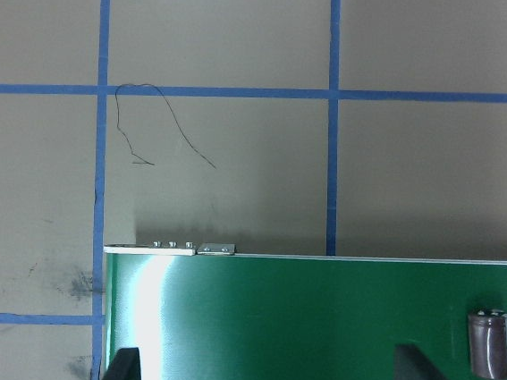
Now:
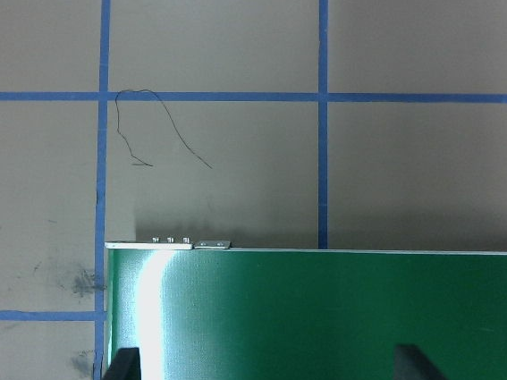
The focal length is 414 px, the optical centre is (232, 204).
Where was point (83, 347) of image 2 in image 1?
[80, 352]
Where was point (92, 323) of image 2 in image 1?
[90, 327]
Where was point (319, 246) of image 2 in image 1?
[327, 251]
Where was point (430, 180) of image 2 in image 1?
[444, 183]
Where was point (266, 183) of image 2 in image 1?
[273, 184]
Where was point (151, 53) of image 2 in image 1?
[153, 45]
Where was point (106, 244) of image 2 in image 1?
[105, 247]
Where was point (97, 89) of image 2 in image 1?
[95, 83]
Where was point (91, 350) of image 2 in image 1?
[89, 356]
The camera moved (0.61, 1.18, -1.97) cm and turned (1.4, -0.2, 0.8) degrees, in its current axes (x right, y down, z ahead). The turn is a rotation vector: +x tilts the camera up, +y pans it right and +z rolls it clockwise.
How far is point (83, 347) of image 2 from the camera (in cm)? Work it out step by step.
In image 1: (80, 352)
Lens distortion: small
Corrected for the turn = (80, 352) rotated by (-1.4, 0.2, -0.8) degrees = (82, 365)
Shift in y = 365 - 347 = 18 px
Pixels from centre = 365 - 204 = 161 px
Depth = (focal length * move down - pixels from centre * move ahead) / shift = (414 * 1.18 - 161 * (-1.97)) / 18 = (488.52 - (-317.17)) / 18 = 805.69 / 18 = 44.8 cm
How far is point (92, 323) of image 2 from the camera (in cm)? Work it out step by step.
In image 1: (90, 327)
Lens distortion: small
Corrected for the turn = (90, 327) rotated by (-1.4, 0.2, -0.8) degrees = (92, 340)
Shift in y = 340 - 323 = 17 px
Pixels from centre = 340 - 204 = 136 px
Depth = (focal length * move down - pixels from centre * move ahead) / shift = (414 * 1.18 - 136 * (-1.97)) / 17 = (488.52 - (-267.92)) / 17 = 756.44 / 17 = 44.5 cm
